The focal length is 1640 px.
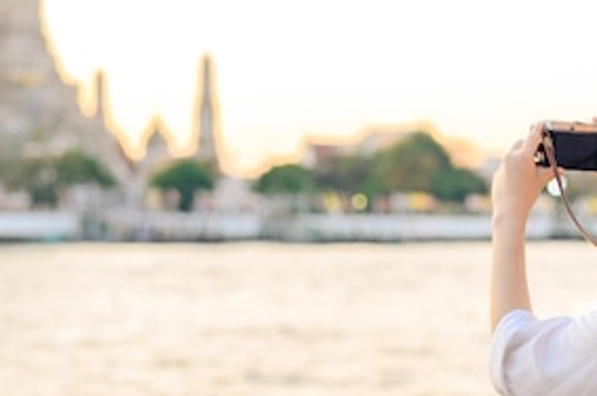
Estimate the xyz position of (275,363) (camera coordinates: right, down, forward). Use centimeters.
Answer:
(-72, 520, 5188)

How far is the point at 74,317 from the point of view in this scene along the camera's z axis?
71.5m

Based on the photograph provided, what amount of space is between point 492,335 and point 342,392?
141ft

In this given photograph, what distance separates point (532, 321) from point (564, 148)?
1.03ft

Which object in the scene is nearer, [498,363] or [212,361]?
[498,363]

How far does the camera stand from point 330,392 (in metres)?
44.9

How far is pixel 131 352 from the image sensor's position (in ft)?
185

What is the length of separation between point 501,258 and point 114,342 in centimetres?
5865

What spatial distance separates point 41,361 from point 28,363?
0.52 metres

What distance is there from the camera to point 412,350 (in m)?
55.1

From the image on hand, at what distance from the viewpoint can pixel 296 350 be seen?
55.5 m

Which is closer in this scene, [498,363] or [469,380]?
[498,363]

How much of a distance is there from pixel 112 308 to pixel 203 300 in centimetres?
557

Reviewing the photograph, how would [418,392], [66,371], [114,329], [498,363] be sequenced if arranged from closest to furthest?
[498,363]
[418,392]
[66,371]
[114,329]

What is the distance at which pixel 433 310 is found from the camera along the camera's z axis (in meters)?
72.7

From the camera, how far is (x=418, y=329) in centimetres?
6267

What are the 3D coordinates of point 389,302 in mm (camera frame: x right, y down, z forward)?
(4323, 4976, 78136)

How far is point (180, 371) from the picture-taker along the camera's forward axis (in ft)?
168

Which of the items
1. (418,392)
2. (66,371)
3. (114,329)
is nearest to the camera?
(418,392)

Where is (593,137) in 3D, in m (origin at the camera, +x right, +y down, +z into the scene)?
(0.43, -0.09, 2.34)

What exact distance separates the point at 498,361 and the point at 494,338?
4cm

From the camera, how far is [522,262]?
2201mm
